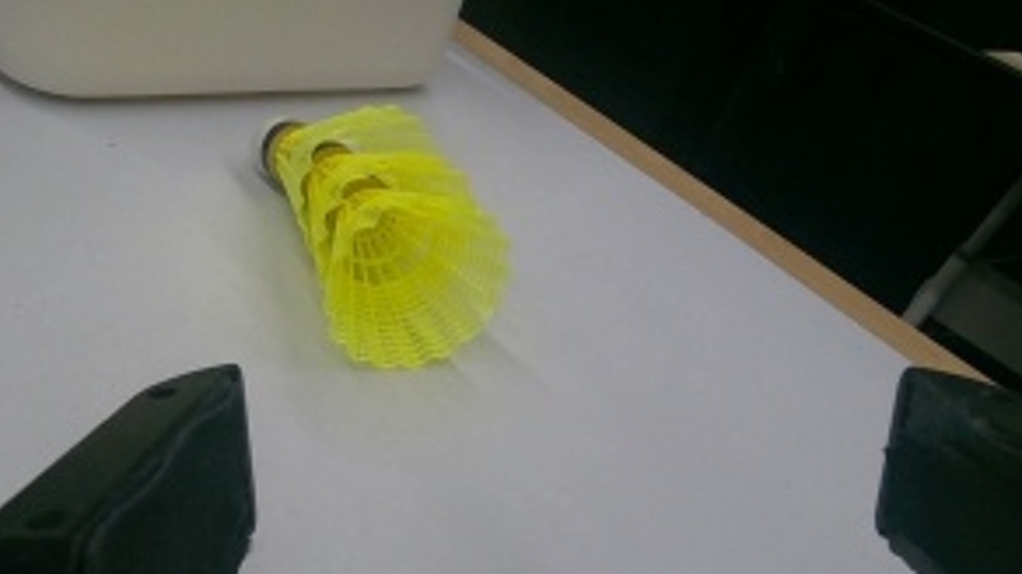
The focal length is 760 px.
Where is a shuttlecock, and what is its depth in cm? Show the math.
Position in the image: (411, 250)
Edges: (350, 114), (445, 355)
Size in pixels = √((445 − 350)² + (355 − 114)²) = 259 px
Physical size ≈ 9.6 cm
Distance = focal length × physical size ÷ size in pixels = 760 × 9.6 ÷ 259 = 28.2 cm
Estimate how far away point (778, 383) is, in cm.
33.8
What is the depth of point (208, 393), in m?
0.085
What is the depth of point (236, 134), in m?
0.348
